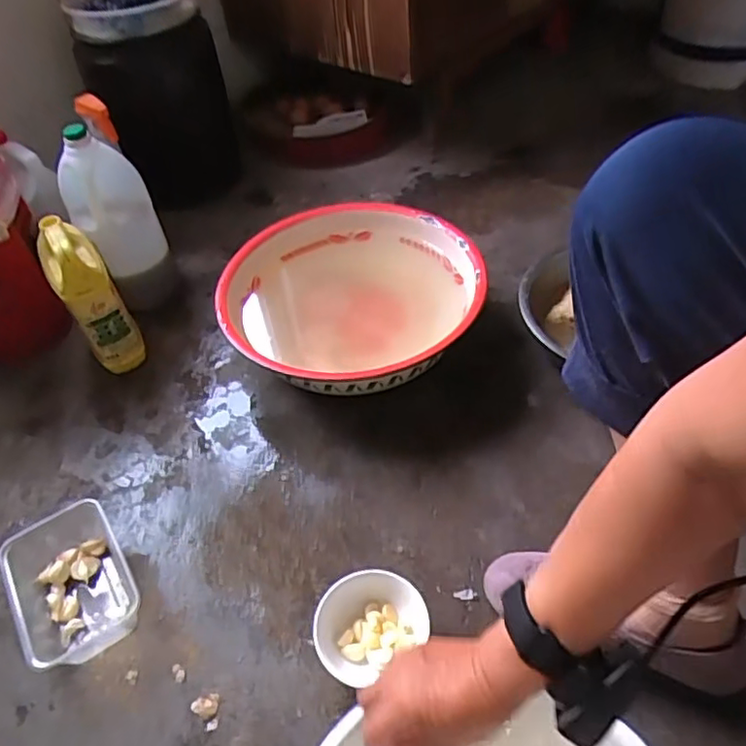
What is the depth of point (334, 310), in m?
0.808
